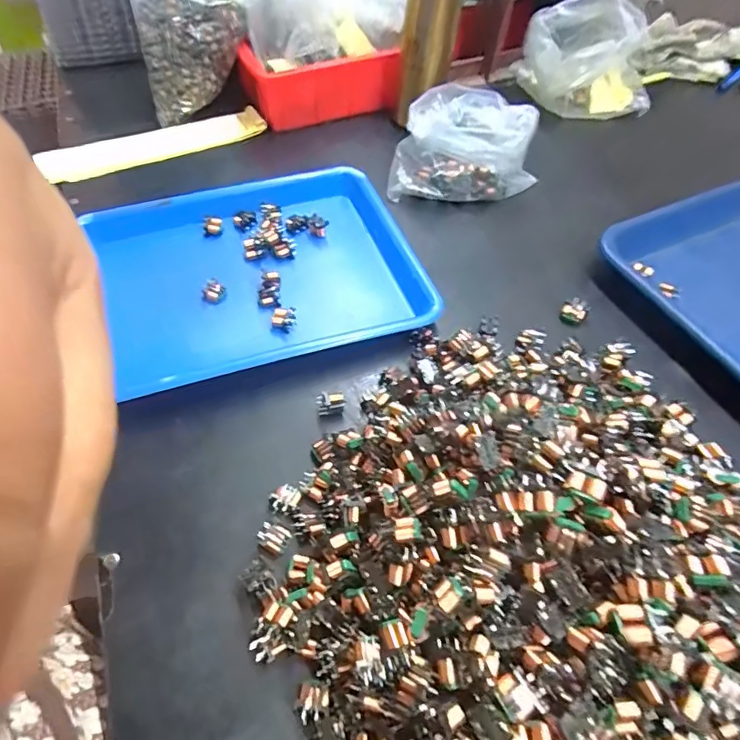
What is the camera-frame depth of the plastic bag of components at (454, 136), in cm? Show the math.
Opposite edges: (388, 178), (535, 178)
True span across the view ≈ 17.1 cm
Apparent span = 535 - 388 = 147 px
Focal length ≈ 490 px
Depth = focal length * true span / apparent span = 490 * 17.1 / 147 = 57.0 cm
